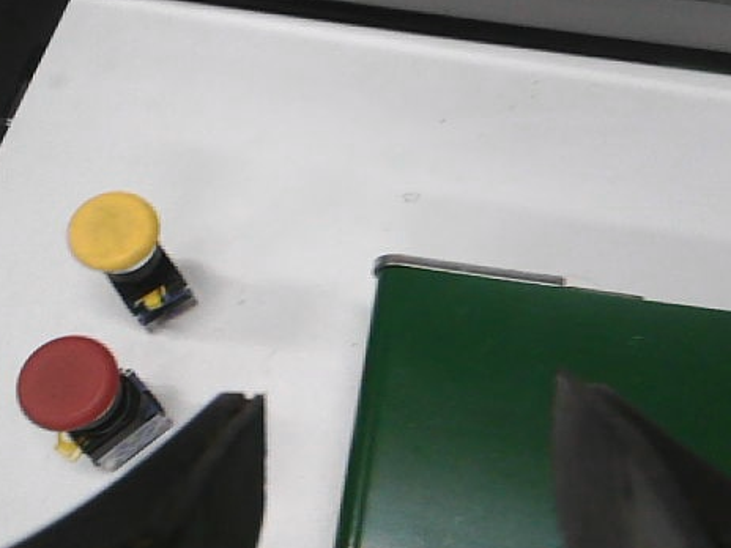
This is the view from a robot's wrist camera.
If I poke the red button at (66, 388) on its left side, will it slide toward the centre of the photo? yes
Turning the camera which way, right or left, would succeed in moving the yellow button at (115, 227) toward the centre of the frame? left
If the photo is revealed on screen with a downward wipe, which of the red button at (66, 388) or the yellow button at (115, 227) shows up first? the yellow button
